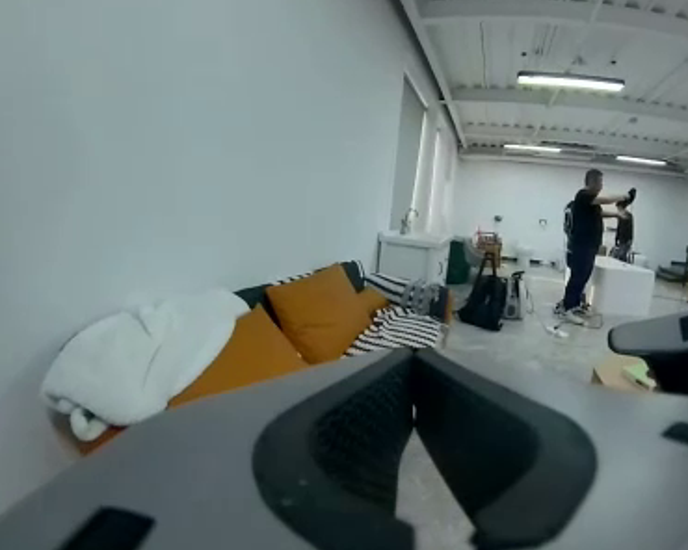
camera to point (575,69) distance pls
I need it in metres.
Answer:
1.92 m
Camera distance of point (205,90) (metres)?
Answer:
0.74 m
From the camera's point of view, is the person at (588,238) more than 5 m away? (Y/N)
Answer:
N
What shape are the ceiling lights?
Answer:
Long and rectangular
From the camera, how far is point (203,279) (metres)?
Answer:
0.94 m
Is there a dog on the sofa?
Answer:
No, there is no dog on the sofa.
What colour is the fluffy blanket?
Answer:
The fluffy blanket is white.
